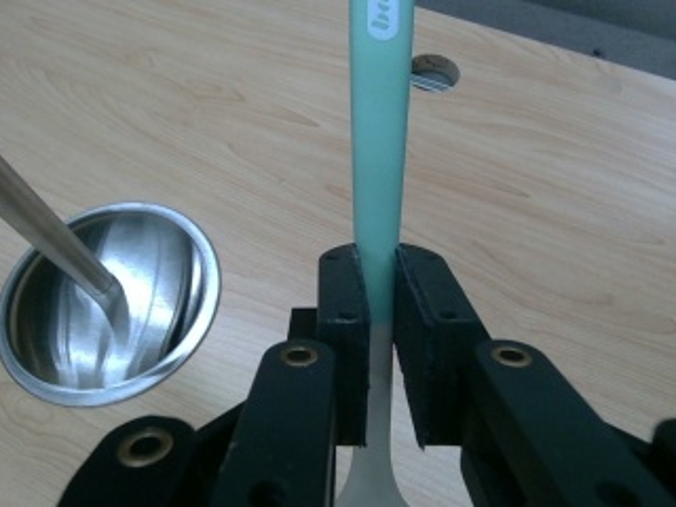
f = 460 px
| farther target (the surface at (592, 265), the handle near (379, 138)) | The surface at (592, 265). |
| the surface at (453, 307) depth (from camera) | 7.9 centimeters. |
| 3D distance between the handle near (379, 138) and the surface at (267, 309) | 23.3 centimeters. |
